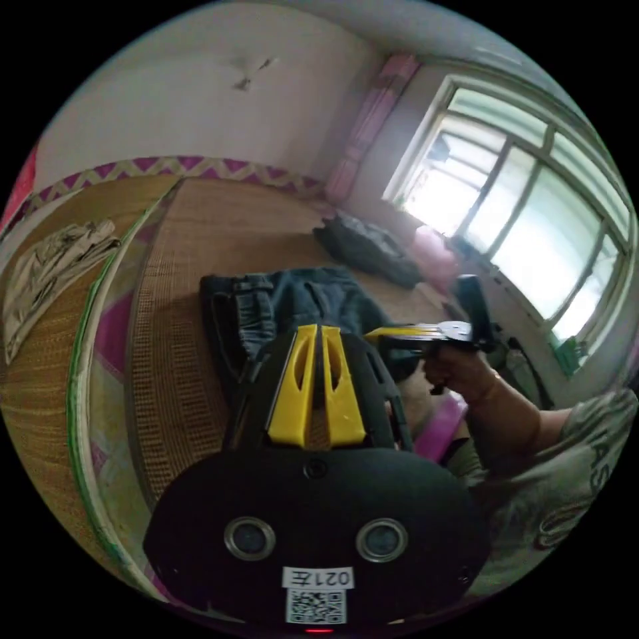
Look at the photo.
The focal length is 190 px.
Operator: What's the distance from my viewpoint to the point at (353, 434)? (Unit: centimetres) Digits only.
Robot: 6.2
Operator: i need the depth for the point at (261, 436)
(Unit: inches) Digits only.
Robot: 2.4
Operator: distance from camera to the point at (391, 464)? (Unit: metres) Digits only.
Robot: 0.046
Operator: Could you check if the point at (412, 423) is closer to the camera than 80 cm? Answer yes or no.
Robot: Yes
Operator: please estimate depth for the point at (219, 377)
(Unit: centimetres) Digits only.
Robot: 24.8
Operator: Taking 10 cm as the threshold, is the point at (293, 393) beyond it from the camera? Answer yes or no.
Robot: No
